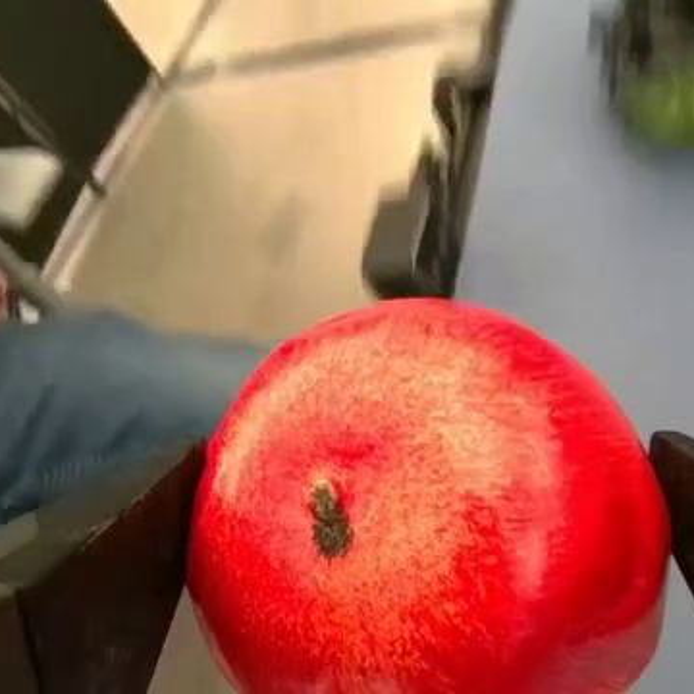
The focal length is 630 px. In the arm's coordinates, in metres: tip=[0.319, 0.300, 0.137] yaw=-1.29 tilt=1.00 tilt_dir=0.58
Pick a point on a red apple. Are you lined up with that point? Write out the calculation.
Red apple: pixel (432, 504)
Spot straight below the gripper: (425, 455)
Offset right in the image ~ 0.008 m
Offset up in the image ~ -0.018 m
Image right, in the arm's axes = (cos(yaw), sin(yaw)) = (cos(-1.29), sin(-1.29)) = (0.277, -0.961)
Image up, in the arm's axes = (-sin(yaw), cos(yaw)) = (0.961, 0.277)
Move = offset right * image right + offset up * image up = 0.008 * (0.277, -0.961) + (-0.018) * (0.961, 0.277) = (-0.015, -0.013) m
New position = tip + move = (0.319, 0.300) + (-0.015, -0.013) = (0.304, 0.287) m
Distance to move = sqrt((-0.015)**2 + (-0.013)**2) = 0.01985 m
Lined up (within 0.02 m)? 0.01985 < 0.02, so yes
